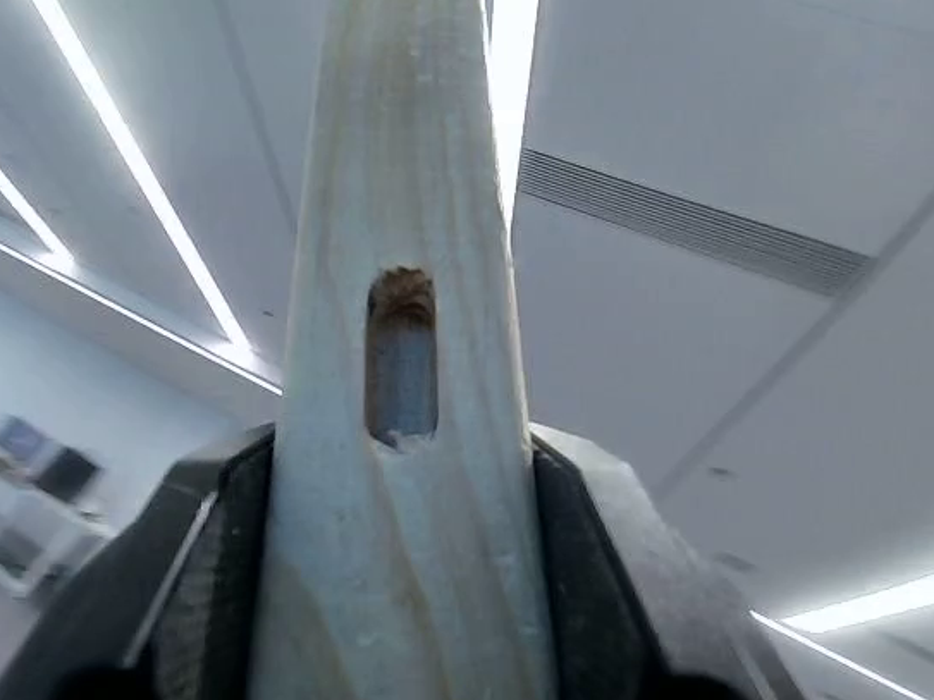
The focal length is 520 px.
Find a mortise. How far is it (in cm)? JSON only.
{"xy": [401, 344], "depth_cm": 9.2}
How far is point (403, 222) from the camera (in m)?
0.097
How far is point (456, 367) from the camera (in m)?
0.086
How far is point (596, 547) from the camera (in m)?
0.063
